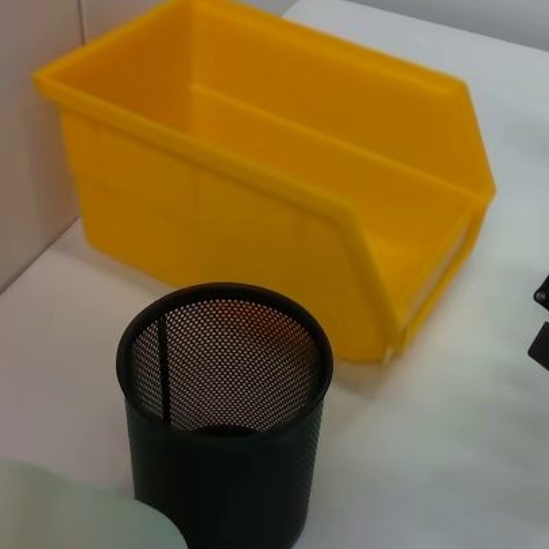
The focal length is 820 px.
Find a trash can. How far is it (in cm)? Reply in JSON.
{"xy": [225, 498], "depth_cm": 31.5}
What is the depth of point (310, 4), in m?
0.784
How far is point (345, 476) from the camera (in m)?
0.407
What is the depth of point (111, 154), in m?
0.431
